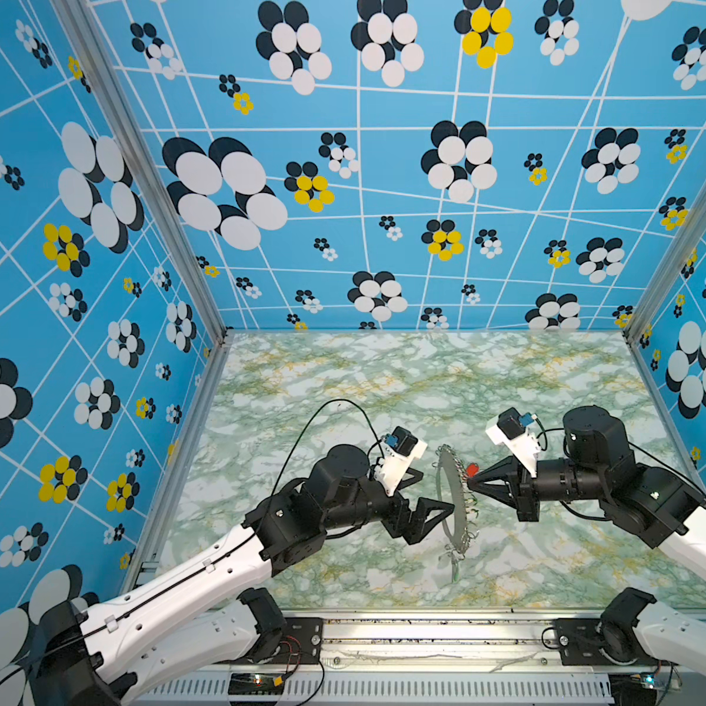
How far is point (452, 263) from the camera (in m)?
1.091
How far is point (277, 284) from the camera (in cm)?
114.4
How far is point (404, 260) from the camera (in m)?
1.091
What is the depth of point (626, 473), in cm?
54.2
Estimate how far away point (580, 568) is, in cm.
83.0
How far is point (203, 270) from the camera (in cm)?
110.5
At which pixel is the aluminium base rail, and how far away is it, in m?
(388, 660), 0.734 m
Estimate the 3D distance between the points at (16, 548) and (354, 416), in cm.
63.2
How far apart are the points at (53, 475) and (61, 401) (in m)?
0.117
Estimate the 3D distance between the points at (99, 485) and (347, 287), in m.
0.701
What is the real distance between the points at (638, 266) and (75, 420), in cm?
125.1
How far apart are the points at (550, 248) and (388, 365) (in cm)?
50.0
